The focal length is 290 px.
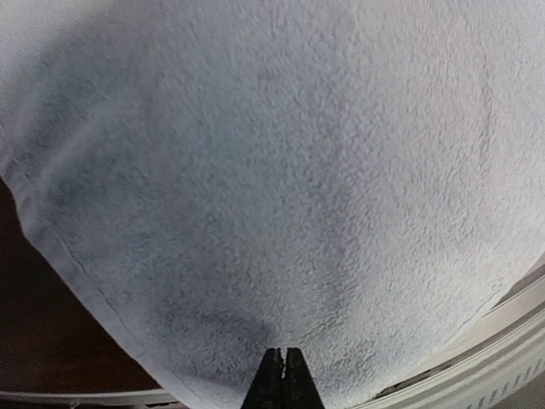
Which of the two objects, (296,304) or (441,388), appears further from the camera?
(441,388)

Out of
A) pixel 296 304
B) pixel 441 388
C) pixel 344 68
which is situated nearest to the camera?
pixel 344 68

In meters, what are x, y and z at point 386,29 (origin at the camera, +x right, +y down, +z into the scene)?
(0.034, -0.058, 0.074)

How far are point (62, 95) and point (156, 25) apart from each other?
0.135 ft

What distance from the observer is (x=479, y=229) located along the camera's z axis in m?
0.096

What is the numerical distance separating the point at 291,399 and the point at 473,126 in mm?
106

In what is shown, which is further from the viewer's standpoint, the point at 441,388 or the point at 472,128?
the point at 441,388

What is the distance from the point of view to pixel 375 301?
0.334ft

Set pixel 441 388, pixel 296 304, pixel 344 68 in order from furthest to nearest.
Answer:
pixel 441 388
pixel 296 304
pixel 344 68

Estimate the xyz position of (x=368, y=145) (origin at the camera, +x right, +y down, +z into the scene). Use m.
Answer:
(0.028, -0.021, 0.086)

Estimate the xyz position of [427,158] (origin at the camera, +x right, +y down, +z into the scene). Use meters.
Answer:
(0.050, -0.019, 0.088)

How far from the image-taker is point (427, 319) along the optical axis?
107 mm

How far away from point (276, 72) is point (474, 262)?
0.349 feet

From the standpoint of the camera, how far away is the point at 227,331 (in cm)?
10.1

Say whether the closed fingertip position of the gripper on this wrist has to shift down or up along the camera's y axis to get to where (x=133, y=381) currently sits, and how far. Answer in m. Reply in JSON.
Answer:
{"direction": "down", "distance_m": 0.031}

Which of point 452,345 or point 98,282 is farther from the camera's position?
point 452,345

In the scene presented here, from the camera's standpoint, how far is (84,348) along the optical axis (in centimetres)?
10.7

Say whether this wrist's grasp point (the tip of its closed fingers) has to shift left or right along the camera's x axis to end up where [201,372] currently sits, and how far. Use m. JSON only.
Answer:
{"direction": "left", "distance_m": 0.035}

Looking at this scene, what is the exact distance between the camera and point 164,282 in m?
0.094

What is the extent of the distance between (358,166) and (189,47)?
6.5 cm

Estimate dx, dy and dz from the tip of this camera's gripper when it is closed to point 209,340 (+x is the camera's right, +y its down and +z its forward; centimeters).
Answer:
(-2.8, -0.3, 0.9)

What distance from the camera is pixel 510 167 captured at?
89 mm

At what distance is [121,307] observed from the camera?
9.7cm

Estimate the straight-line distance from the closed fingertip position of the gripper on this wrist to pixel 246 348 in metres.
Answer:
0.018

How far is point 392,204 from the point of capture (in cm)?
9.2

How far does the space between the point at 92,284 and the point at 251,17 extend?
0.111 m

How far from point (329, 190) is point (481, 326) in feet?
0.373
